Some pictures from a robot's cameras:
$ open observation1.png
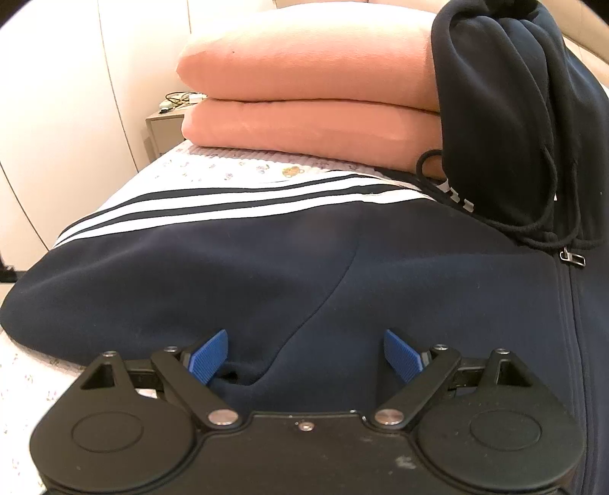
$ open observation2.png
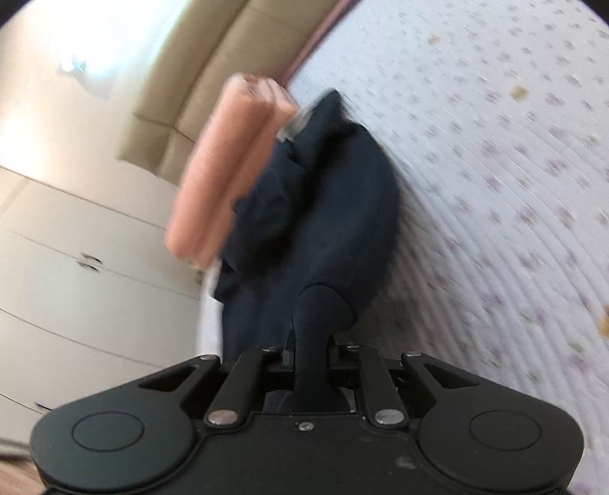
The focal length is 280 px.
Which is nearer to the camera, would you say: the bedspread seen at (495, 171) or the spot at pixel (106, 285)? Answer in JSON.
{"answer": "bedspread seen at (495, 171)"}

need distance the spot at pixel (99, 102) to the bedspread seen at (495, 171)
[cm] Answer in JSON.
{"answer_cm": 185.7}

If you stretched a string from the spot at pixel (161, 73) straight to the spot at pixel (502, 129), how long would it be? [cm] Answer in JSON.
{"answer_cm": 135.7}

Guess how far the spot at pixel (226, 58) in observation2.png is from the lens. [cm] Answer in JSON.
{"answer_cm": 94.0}

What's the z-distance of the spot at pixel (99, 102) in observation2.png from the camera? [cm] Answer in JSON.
{"answer_cm": 110.1}

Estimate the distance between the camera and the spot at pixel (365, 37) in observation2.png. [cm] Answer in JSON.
{"answer_cm": 51.9}

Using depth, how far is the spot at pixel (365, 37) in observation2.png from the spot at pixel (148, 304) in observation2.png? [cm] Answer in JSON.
{"answer_cm": 162.6}

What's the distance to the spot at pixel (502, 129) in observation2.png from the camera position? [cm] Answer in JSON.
{"answer_cm": 19.3}

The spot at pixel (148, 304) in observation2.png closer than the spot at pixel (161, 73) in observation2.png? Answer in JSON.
{"answer": false}

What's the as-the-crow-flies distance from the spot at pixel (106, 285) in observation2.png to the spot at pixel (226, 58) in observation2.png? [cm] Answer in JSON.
{"answer_cm": 134.6}

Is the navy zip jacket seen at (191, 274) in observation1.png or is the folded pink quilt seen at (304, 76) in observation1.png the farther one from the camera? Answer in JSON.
{"answer": "folded pink quilt"}

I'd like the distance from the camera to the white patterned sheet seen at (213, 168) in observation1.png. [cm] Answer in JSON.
{"answer_cm": 31.4}

